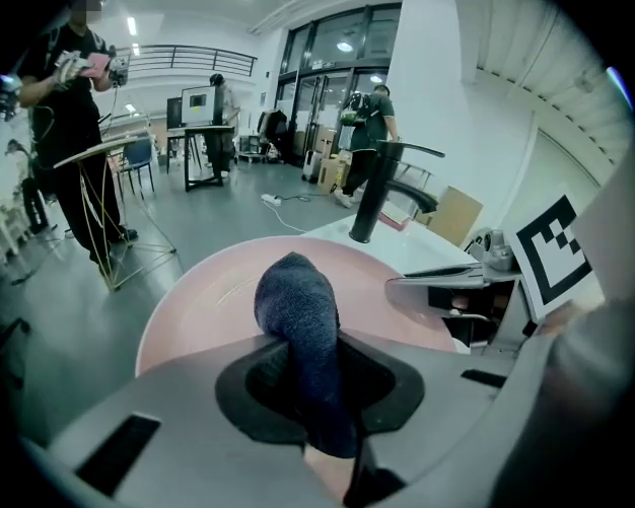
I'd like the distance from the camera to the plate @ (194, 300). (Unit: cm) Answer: 11.5
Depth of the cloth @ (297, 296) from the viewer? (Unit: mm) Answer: 98
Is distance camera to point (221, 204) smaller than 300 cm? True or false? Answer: true
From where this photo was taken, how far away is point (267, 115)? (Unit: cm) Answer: 293.7
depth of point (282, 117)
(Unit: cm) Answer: 304.7
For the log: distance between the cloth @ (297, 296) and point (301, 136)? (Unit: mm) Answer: 4310
